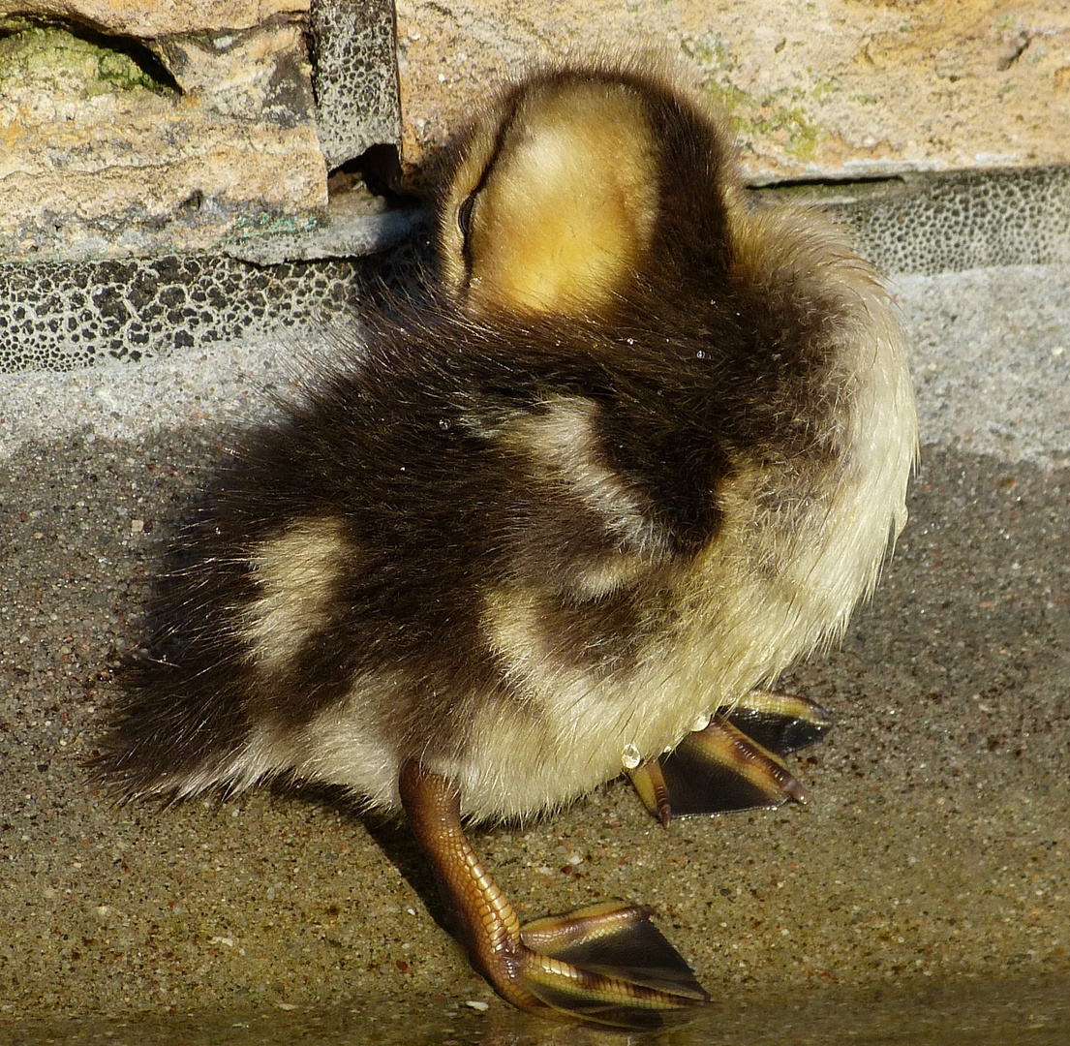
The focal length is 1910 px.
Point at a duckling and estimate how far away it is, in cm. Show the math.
Location: (547, 520)
Edges: (382, 805), (726, 138)
Apparent span = sqrt((726 - 382)^2 + (805 - 138)^2) = 750 px
True span: about 9.2 cm
Depth = focal length * true span / apparent span = 1910 * 9.2 / 750 = 23.4 cm
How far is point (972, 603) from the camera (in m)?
0.287
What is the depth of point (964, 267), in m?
0.326
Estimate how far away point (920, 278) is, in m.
0.324
